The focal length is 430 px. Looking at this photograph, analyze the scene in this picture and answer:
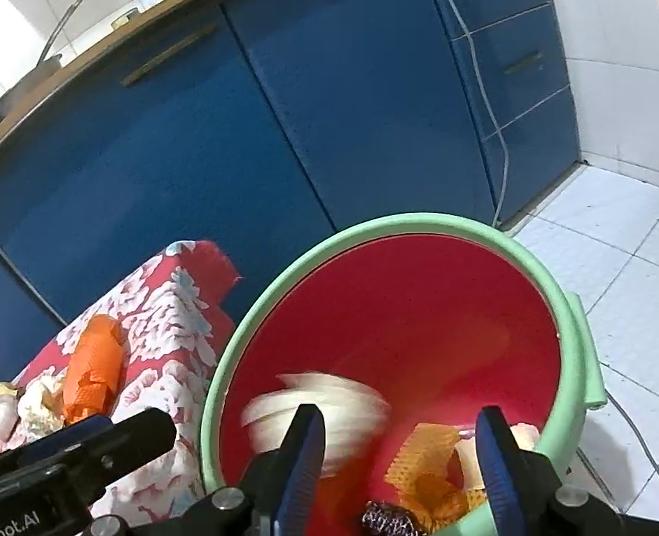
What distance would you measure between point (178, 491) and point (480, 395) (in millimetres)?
300

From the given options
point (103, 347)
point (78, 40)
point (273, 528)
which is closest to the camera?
point (273, 528)

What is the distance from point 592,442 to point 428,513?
414 millimetres

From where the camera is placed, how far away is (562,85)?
0.935 m

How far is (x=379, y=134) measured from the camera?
2.465 ft

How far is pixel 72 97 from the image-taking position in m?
0.488

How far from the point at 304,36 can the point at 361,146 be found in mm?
224

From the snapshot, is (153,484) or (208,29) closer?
(153,484)

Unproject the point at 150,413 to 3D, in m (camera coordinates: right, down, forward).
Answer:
(-0.074, 0.055, 0.155)

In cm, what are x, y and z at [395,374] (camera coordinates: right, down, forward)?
(6.1, 10.0, 39.4)

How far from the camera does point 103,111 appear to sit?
521 millimetres

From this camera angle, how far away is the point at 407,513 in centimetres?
35.5

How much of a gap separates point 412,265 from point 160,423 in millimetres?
223

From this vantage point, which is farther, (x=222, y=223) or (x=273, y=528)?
(x=222, y=223)

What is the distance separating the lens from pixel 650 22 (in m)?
0.646

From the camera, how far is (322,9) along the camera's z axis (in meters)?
0.609

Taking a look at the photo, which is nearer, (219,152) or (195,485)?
(195,485)

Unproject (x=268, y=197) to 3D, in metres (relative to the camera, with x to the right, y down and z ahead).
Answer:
(-0.101, -0.115, 0.695)

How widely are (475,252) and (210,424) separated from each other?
0.213m

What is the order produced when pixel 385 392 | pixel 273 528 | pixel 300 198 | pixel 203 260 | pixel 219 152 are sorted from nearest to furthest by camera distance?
1. pixel 273 528
2. pixel 385 392
3. pixel 203 260
4. pixel 219 152
5. pixel 300 198

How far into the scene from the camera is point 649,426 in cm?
53.5

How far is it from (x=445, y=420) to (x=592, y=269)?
0.640 metres

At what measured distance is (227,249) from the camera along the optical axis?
692 mm
